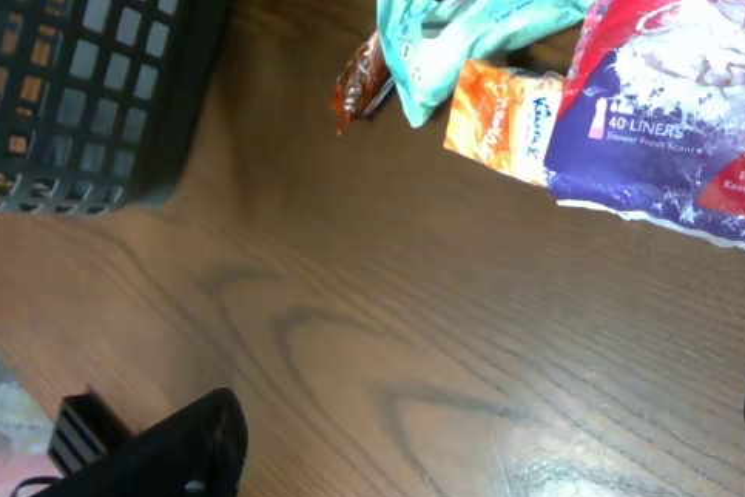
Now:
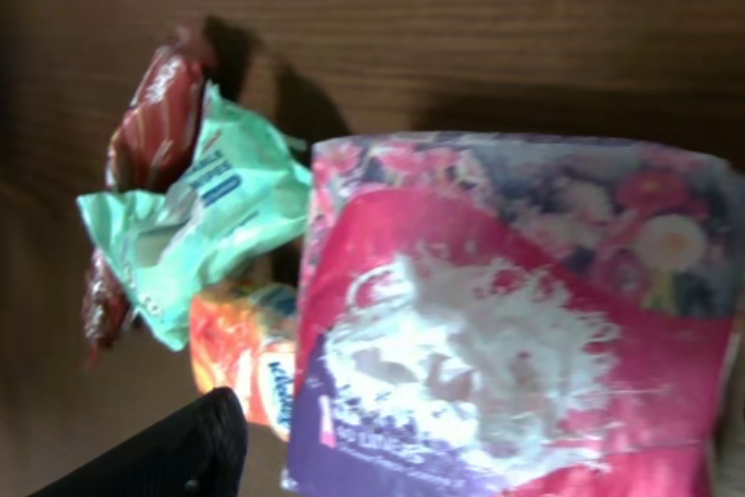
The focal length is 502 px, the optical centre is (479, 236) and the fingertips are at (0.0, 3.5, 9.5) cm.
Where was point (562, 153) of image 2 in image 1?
out of view
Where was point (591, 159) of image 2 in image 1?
out of view
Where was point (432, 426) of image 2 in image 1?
[696, 110]
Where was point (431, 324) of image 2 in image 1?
[713, 32]
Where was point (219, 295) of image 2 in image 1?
[484, 64]
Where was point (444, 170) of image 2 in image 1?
out of view
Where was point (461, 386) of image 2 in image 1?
[725, 83]
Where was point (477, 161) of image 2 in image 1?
out of view
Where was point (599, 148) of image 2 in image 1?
out of view
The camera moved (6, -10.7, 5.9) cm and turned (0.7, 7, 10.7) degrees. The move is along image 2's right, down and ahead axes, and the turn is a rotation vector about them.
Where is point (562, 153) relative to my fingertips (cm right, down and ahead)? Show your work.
In image 1: out of view, so can't triangulate
Depth by eye ≈ 12.7 cm
Right of the camera = (x − centre x) × depth ÷ focal length = (562 − 479) × 12.7 ÷ 502 = 2.1 cm
Down from the camera = (y − centre y) × depth ÷ focal length = (153 − 236) × 12.7 ÷ 502 = -2.1 cm
From the fingertips = (right, down, depth) − fingertips = (2.1, -2.1, 12.7) − (0.0, 3.5, 9.5) = (2.1, -5.6, 3.2) cm
Is that point where the fingertips would close? no
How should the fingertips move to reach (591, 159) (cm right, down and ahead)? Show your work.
In image 1: out of view, so can't triangulate
Depth by eye ≈ 12.4 cm
Right of the camera = (x − centre x) × depth ÷ focal length = (591 − 479) × 12.4 ÷ 502 = 2.8 cm
Down from the camera = (y − centre y) × depth ÷ focal length = (159 − 236) × 12.4 ÷ 502 = -1.9 cm
From the fingertips = (right, down, depth) − fingertips = (2.8, -1.9, 12.4) − (0.0, 3.5, 9.5) = (2.8, -5.4, 2.9) cm
Is that point where the fingertips would close? no
